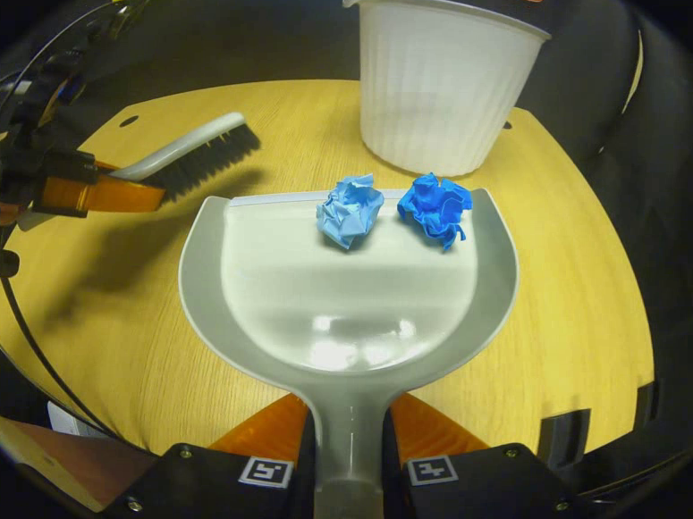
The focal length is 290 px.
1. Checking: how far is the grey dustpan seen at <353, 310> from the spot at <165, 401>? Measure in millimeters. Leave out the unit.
165
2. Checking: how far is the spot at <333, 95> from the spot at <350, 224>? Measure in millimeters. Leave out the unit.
369
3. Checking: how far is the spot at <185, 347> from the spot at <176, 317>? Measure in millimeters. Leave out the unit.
30
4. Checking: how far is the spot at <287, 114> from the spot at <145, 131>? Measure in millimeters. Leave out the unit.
273
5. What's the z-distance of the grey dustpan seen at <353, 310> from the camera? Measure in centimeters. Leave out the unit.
17
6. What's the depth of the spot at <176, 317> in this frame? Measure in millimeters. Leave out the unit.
198
